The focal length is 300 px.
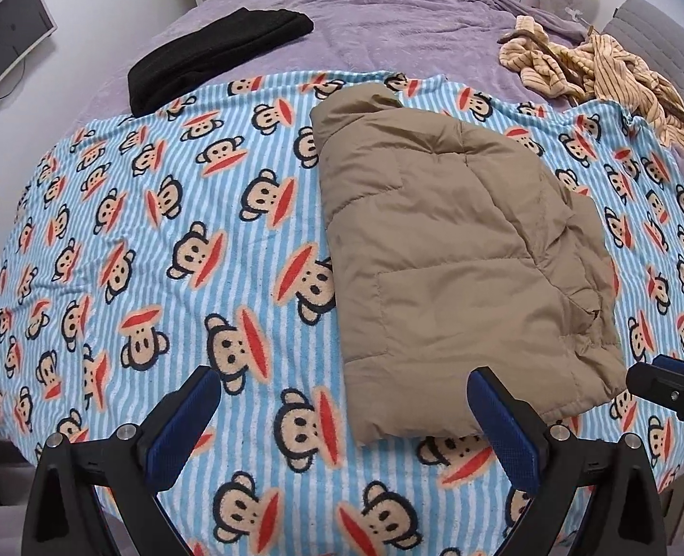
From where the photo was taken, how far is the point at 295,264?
319 mm

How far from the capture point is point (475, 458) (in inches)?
8.81

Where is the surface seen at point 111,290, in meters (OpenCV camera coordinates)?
(-0.310, 0.015, 0.313)

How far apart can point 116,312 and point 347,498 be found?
342 millimetres

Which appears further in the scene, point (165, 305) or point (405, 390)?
point (165, 305)

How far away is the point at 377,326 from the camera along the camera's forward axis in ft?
0.673

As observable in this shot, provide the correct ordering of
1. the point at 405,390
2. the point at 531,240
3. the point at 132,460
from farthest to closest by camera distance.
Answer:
1. the point at 531,240
2. the point at 405,390
3. the point at 132,460

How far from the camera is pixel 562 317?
19.6 centimetres

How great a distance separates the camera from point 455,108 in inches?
17.63

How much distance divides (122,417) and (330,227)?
307mm

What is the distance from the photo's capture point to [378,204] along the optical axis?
0.234 meters

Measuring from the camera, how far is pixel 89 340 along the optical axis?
0.913ft

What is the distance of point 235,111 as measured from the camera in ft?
1.416

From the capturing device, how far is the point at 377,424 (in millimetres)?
186

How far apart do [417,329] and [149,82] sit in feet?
2.240

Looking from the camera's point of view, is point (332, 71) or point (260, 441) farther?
point (332, 71)

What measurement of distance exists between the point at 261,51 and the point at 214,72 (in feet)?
0.405

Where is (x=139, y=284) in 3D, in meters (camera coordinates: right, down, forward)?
(-0.254, 0.007, 0.312)

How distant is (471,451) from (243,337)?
0.830 ft

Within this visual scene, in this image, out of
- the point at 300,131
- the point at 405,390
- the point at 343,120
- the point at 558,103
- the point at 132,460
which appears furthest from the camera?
the point at 558,103

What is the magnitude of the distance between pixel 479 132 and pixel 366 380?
0.821 ft

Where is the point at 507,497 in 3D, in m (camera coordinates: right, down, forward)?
(0.164, 0.216, 0.200)

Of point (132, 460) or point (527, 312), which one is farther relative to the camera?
point (527, 312)
